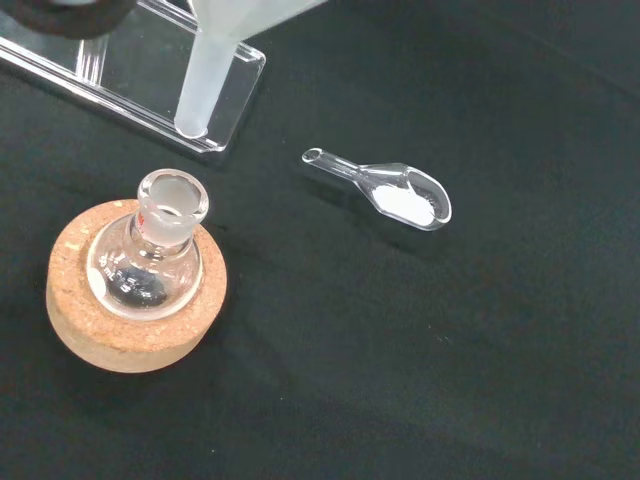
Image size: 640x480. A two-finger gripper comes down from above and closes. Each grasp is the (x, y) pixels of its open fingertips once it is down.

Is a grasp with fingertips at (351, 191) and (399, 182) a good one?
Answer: No

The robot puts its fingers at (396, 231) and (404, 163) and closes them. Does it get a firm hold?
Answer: Yes

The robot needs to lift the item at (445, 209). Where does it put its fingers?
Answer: [[360, 219], [391, 156]]

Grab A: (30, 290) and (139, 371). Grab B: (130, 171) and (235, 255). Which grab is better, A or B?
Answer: B

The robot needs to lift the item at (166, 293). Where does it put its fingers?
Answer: [[87, 195], [229, 264]]

